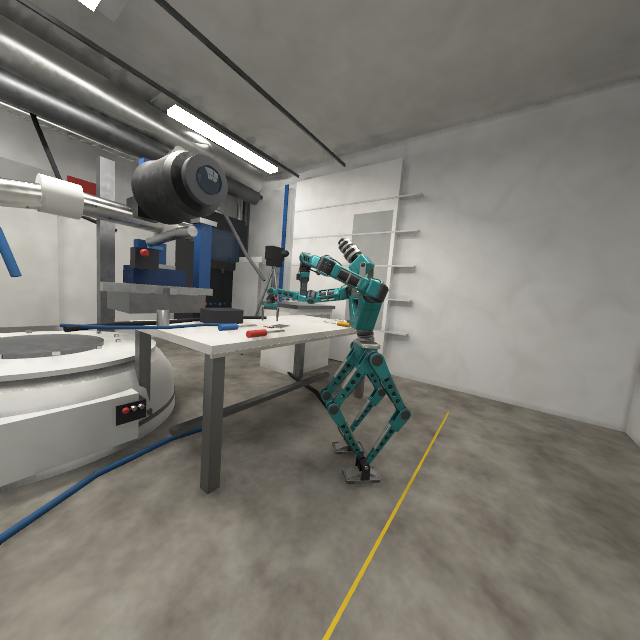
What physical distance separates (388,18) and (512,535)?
344.6cm

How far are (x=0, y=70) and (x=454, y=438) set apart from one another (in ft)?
15.382

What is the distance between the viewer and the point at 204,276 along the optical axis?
2882 millimetres

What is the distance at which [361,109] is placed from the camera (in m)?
3.029

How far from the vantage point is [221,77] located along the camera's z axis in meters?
2.726

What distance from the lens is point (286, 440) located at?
1887 millimetres

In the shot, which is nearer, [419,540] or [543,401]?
[419,540]

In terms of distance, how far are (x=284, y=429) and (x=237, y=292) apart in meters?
3.214

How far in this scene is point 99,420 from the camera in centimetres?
151.4

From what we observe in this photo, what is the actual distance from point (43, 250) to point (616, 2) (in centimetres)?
568.9

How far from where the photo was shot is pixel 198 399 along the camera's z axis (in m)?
2.442

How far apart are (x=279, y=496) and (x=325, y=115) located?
3850 millimetres

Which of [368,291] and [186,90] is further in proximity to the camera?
[186,90]

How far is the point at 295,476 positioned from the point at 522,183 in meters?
3.564

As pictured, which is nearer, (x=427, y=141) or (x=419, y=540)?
(x=419, y=540)

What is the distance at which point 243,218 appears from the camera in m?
5.066

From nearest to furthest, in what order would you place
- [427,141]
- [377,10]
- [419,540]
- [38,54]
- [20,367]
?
1. [419,540]
2. [20,367]
3. [377,10]
4. [38,54]
5. [427,141]

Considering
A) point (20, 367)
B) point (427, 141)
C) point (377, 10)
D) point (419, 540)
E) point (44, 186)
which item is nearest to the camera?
point (419, 540)

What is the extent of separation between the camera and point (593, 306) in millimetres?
2555

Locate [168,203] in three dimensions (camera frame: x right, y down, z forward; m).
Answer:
(-1.078, -0.829, 1.875)

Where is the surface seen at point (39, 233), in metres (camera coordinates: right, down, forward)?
(-3.330, -1.027, 3.127)

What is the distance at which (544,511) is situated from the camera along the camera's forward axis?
1.411m

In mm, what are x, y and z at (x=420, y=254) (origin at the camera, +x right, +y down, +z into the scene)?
(1319, -860, 3458)
